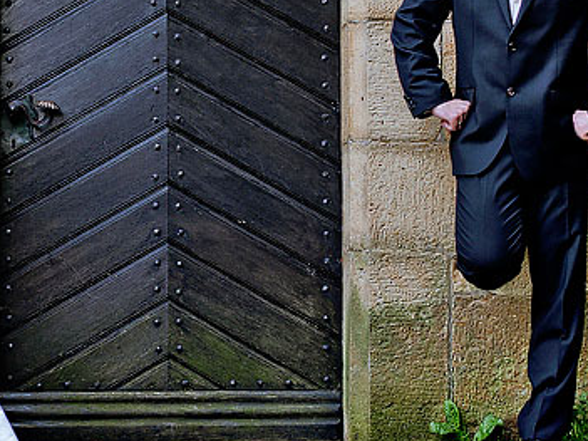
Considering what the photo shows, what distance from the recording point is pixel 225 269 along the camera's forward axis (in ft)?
16.5

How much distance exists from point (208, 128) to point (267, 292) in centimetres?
66

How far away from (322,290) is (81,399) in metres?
0.99

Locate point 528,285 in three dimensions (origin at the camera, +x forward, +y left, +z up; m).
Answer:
(4.89, -0.84, -0.23)

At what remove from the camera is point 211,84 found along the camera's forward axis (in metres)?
5.00

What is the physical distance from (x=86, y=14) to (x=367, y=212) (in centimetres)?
129

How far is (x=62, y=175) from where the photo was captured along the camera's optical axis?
4.96m

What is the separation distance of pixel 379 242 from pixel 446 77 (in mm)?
638

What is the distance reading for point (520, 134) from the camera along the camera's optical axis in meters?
4.16

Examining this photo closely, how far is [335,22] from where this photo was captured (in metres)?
5.07

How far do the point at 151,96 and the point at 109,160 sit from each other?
29cm

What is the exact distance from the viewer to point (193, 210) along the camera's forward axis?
5001 mm

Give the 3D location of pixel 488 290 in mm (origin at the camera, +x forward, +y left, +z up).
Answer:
(4703, -668, -241)

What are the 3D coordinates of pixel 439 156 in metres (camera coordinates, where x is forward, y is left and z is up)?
(4.83, -0.52, 0.23)

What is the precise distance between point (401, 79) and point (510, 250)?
64 centimetres

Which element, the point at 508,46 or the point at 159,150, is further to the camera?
the point at 159,150

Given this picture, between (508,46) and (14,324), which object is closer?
(508,46)

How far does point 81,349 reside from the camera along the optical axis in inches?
196

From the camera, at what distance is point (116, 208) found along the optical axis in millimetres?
4973

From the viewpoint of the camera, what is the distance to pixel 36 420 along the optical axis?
16.1 feet

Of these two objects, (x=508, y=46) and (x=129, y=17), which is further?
(x=129, y=17)
